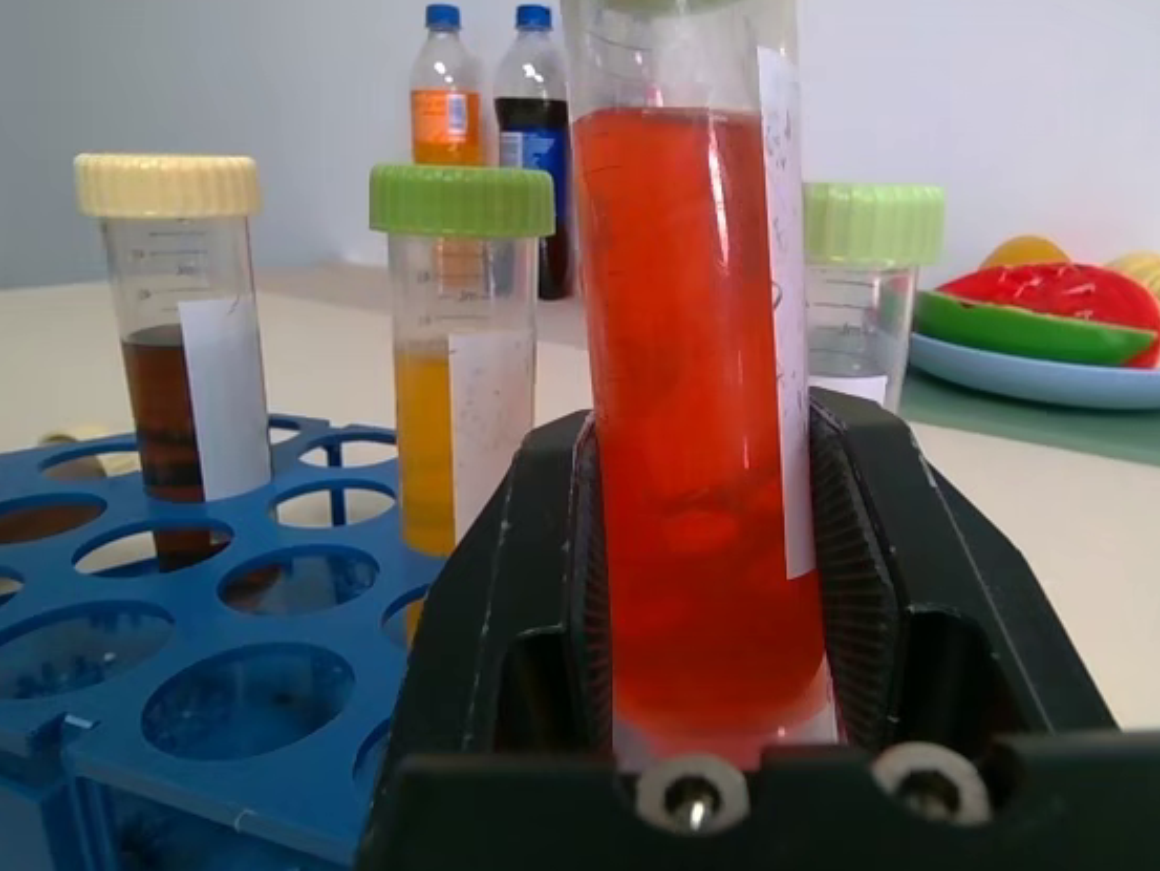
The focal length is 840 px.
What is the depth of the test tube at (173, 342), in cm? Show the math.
Actual size ≈ 7.7 cm
Edges: (166, 157), (180, 501)
Size in pixels = √((180 − 166)² + (501 − 157)²) = 344 px
Distance from the camera = focal length × actual size ÷ size in pixels = 840 × 7.7 ÷ 344 = 18.8 cm
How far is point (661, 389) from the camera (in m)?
0.090
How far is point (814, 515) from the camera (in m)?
0.094
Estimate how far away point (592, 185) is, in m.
0.092
